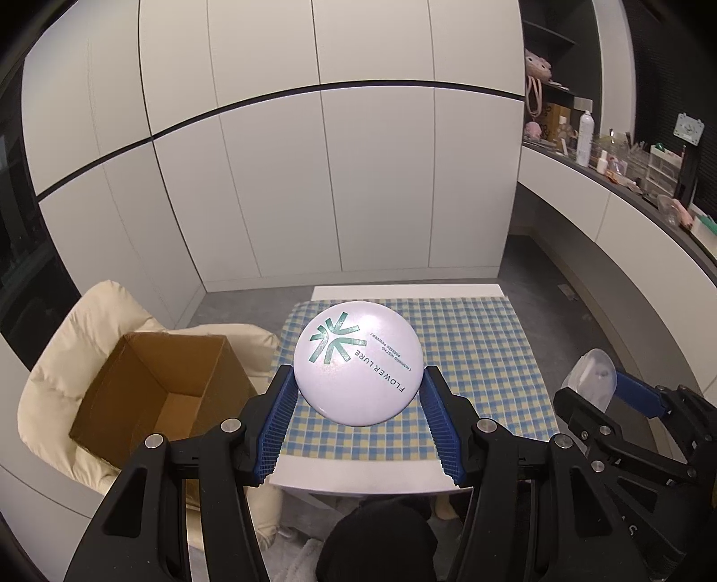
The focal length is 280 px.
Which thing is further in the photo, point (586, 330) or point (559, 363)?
point (586, 330)

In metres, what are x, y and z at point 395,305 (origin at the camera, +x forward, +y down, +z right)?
(0.717, 0.006, 0.099)

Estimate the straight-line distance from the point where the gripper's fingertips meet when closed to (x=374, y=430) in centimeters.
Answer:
39.1

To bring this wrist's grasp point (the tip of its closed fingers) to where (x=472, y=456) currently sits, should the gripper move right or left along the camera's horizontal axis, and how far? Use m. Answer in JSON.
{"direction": "right", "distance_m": 0.032}

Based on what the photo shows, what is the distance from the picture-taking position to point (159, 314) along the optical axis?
3.757 ft

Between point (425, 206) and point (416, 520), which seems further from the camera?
point (425, 206)

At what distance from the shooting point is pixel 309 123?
0.98m

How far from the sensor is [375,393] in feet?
0.35

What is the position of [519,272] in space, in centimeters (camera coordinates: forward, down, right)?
(153.7, -20.0, 103.8)

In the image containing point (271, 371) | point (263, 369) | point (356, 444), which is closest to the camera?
point (356, 444)

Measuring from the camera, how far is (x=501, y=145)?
997 millimetres

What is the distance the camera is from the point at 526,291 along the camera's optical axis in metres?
1.40

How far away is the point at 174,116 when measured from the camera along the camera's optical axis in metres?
0.88

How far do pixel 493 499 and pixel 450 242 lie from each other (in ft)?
4.76

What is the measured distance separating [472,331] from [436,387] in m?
0.59

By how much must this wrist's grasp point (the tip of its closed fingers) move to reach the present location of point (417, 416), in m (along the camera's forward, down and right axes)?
(0.351, 0.177, 0.114)

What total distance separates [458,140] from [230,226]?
3.943 ft

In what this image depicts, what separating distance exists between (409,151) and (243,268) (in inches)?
43.03

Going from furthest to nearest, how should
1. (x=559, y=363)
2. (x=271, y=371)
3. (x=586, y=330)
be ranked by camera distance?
(x=586, y=330)
(x=559, y=363)
(x=271, y=371)

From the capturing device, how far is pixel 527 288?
1.41 metres

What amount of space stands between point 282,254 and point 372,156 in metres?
0.70

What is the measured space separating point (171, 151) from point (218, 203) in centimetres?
40.8

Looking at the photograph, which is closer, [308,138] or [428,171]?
[308,138]

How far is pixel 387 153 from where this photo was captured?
1.07 metres

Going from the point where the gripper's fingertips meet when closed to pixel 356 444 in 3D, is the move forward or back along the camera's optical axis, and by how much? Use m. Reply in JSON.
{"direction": "forward", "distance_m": 0.319}

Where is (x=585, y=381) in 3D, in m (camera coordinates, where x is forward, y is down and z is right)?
(0.126, 0.050, 0.146)

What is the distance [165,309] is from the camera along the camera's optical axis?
1201 mm
